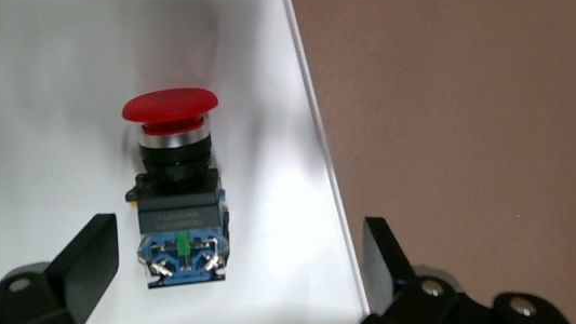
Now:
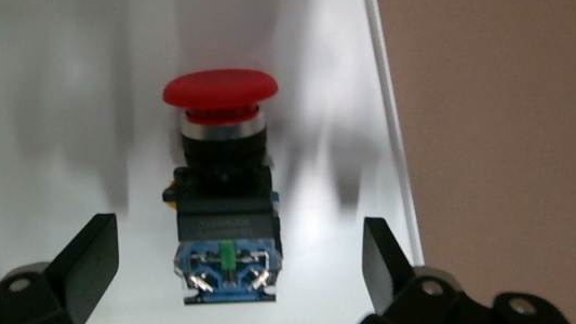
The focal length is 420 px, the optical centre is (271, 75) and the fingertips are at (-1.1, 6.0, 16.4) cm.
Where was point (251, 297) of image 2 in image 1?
[204, 278]
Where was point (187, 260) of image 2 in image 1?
[148, 250]
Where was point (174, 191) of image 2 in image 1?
[135, 193]
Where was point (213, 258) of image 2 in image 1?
[170, 247]
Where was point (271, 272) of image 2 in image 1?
[221, 255]
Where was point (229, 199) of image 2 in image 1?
[181, 196]
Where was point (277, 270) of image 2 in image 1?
[225, 253]
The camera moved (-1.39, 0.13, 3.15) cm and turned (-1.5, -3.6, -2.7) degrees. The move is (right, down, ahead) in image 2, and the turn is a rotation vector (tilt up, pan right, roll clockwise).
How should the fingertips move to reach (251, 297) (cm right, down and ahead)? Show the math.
In image 1: (204, 278)
Lens distortion: small
Without the rotation = (204, 278) rotated by (1.5, 3.6, 2.7) degrees = (222, 260)
Disparity in y = 260 - 297 = -37 px
Pixels from centre = 260 - 75 = 185 px
Depth = (focal length · move down - pixels from centre · move ahead) / disparity = (420 · 0.13 - 185 · 3.15) / (-37) = (54.6 - 582.75) / (-37) = -528.15 / (-37) = 14.3 cm
Right of the camera = (x - centre x) · depth / focal length = (251 - 271) · 14.3 / 420 = -0.7 cm
Down from the camera = (y - centre y) · depth / focal length = (297 - 75) · 14.3 / 420 = 7.6 cm
Offset = (right, down, depth) - fingertips = (-0.7, 7.6, 14.3) - (-1.1, 6.0, 16.4) = (0.4, 1.6, -2.1) cm
If I closed now, would that point be between the fingertips? maybe
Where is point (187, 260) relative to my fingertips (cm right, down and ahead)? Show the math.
In image 1: (148, 250)
Lens distortion: small
Without the rotation = (148, 250) rotated by (1.5, 3.6, 2.7) degrees = (170, 229)
Disparity in y = 229 - 260 = -31 px
Pixels from centre = 229 - 75 = 154 px
Depth = (focal length · move down - pixels from centre · move ahead) / disparity = (420 · 0.13 - 154 · 3.15) / (-31) = (54.6 - 485.1) / (-31) = -430.5 / (-31) = 13.9 cm
Right of the camera = (x - centre x) · depth / focal length = (187 - 271) · 13.9 / 420 = -2.8 cm
Down from the camera = (y - centre y) · depth / focal length = (260 - 75) · 13.9 / 420 = 6.1 cm
Offset = (right, down, depth) - fingertips = (-2.8, 6.1, 13.9) - (-1.1, 6.0, 16.4) = (-1.7, 0.1, -2.5) cm
If I closed now, would that point be between the fingertips? yes
